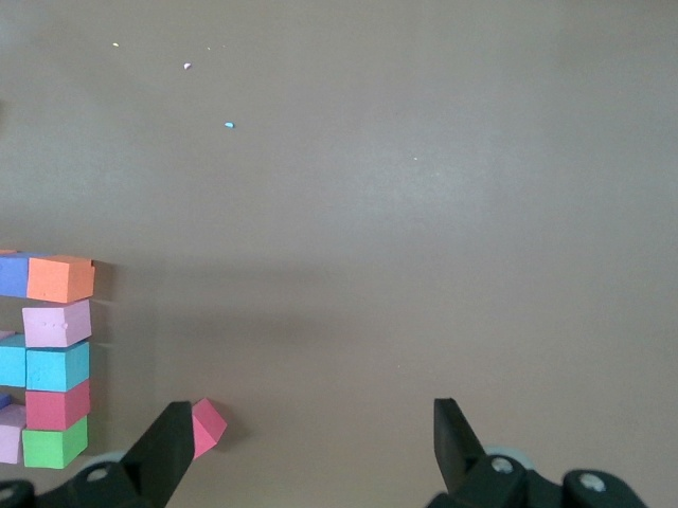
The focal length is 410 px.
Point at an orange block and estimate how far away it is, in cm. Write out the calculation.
Position in the image: (61, 279)
Edges: (59, 301), (62, 255)
Span in pixels = √((62 − 59)² + (301 − 255)²) = 46 px
Actual span ≈ 7.1 cm
Depth = focal length × actual span ÷ span in pixels = 410 × 7.1 ÷ 46 = 63.3 cm
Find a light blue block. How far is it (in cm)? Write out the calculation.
Position in the image: (55, 369)
Edges: (57, 348), (57, 391)
Span in pixels = 391 − 348 = 43 px
Actual span ≈ 6.4 cm
Depth = focal length × actual span ÷ span in pixels = 410 × 6.4 ÷ 43 = 61.0 cm
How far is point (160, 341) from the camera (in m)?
0.66
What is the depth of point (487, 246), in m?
0.63
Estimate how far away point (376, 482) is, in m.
0.68
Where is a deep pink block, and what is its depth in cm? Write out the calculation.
Position in the image: (50, 410)
Edges: (55, 392), (62, 429)
Span in pixels = √((62 − 55)² + (429 − 392)²) = 38 px
Actual span ≈ 5.9 cm
Depth = focal length × actual span ÷ span in pixels = 410 × 5.9 ÷ 38 = 63.7 cm
